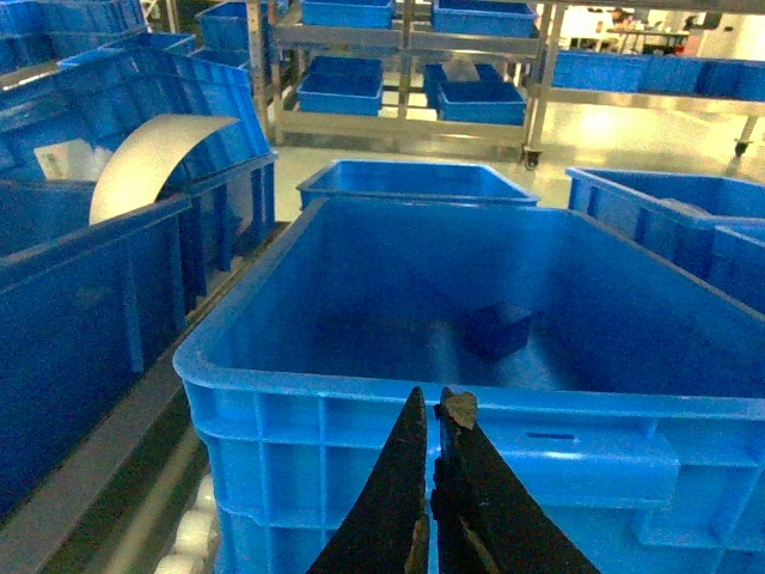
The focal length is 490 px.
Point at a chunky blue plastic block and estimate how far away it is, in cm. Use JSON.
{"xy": [471, 184], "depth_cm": 98.7}
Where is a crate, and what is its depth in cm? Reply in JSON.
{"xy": [667, 212], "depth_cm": 62.4}
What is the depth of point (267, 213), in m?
0.963
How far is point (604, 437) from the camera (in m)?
0.195
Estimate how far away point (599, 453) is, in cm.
18.9
